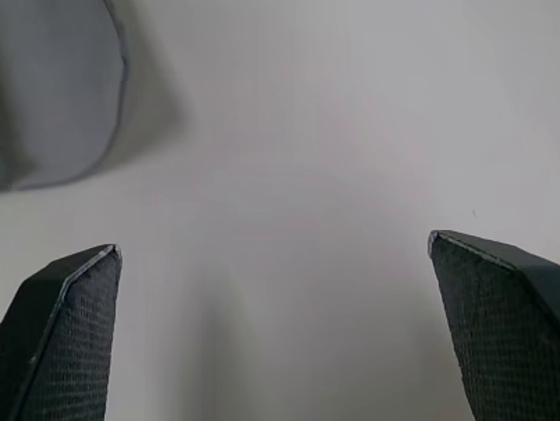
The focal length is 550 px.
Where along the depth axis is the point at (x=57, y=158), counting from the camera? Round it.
~17 centimetres
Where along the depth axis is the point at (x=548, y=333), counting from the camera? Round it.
~7 centimetres
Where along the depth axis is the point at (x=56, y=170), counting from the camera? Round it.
~17 centimetres
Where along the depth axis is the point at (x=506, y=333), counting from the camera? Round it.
~8 centimetres
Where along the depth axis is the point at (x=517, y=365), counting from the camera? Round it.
~8 centimetres
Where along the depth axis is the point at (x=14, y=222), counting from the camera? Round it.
~16 centimetres
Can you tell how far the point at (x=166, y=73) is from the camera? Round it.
~21 centimetres
